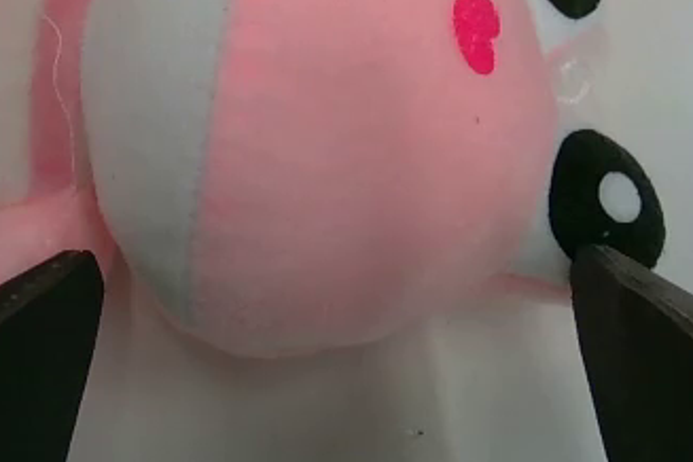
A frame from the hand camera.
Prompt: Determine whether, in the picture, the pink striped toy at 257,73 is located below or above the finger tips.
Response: Above

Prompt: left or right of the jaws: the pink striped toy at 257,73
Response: Left

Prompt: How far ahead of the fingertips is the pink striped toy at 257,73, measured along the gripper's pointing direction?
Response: 1.2 cm

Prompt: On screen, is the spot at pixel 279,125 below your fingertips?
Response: No

